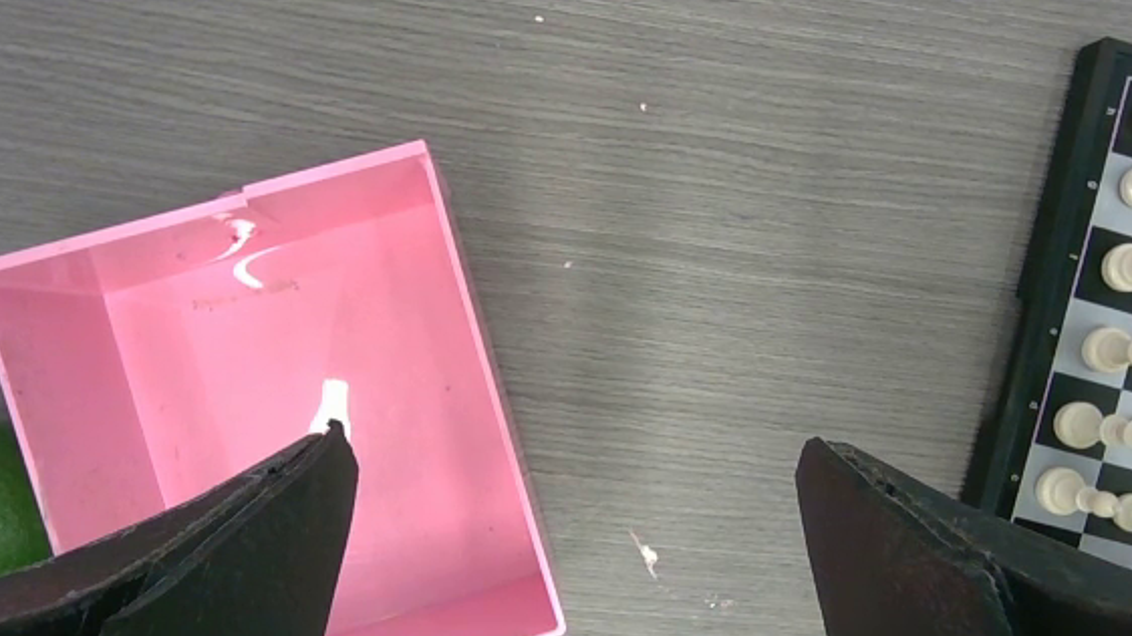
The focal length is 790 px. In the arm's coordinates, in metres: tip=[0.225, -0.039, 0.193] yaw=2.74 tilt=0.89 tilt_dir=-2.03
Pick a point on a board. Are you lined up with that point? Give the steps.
Board: pixel (1086, 220)
Where the gripper would land if it went straight down: (553, 410)
Gap right in the picture ≈ 0.220 m
Gap up in the picture ≈ 0.079 m
Picture right, in the arm's axes = (cos(yaw), sin(yaw)) = (cos(2.74), sin(2.74)) = (-0.920, 0.391)
Picture up, in the arm's axes = (-sin(yaw), cos(yaw)) = (-0.391, -0.920)
Move = gap right × picture right + gap up × picture up = 0.220 × (-0.920, 0.391) + 0.079 × (-0.391, -0.920) = (-0.233, 0.013) m
Target = tip + move = (0.225, -0.039) + (-0.233, 0.013) = (-0.008, -0.026) m
Distance to move = √((-0.233)² + 0.013²) = 0.233 m
Lined up (within 0.02 m)? 0.233 ≥ 0.02, so no
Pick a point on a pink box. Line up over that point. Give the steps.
Pink box: pixel (168, 347)
Where the gripper would land if it went straight down: (553, 410)
Gap right in the picture ≈ -0.154 m
Gap up in the picture ≈ 0.025 m
Picture right, in the arm's axes = (cos(yaw), sin(yaw)) = (cos(2.74), sin(2.74)) = (-0.920, 0.391)
Picture up, in the arm's axes = (-sin(yaw), cos(yaw)) = (-0.391, -0.920)
Move = gap right × picture right + gap up × picture up = -0.154 × (-0.920, 0.391) + 0.025 × (-0.391, -0.920) = (0.132, -0.083) m
Target = tip + move = (0.225, -0.039) + (0.132, -0.083) = (0.357, -0.122) m
Distance to move = √(0.132² + (-0.083)²) = 0.156 m
Lined up before the move (within 0.02 m)? 0.156 ≥ 0.02, so no
